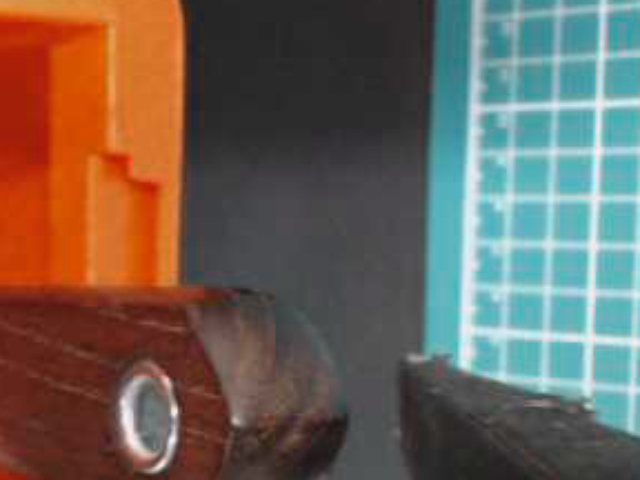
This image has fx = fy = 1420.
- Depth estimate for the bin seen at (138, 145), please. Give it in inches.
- 7.3 inches
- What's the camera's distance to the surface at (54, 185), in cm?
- 19.1 centimeters
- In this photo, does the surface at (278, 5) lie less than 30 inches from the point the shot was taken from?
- yes
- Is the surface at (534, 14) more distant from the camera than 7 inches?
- yes
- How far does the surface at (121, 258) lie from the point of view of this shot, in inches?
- 7.4 inches
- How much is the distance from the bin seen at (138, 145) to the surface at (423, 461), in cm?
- 5.9 centimeters
